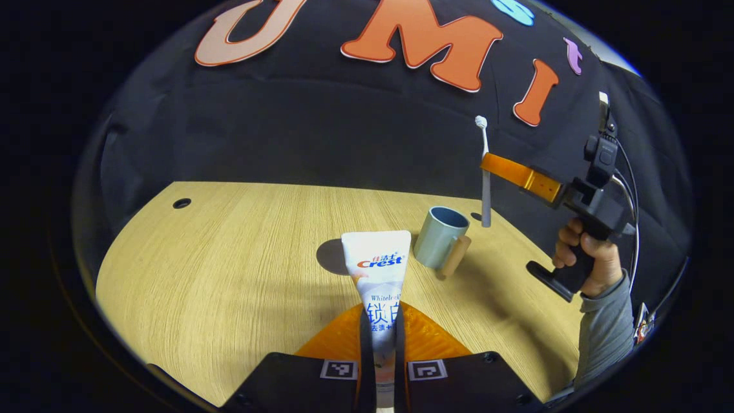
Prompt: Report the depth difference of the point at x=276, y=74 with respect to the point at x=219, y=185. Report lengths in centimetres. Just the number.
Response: -15.5

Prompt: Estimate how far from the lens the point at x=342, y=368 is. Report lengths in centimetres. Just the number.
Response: 6.0

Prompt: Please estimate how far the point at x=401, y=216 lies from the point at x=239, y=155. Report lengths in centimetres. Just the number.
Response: 45.6

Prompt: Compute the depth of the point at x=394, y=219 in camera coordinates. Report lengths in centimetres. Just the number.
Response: 50.5

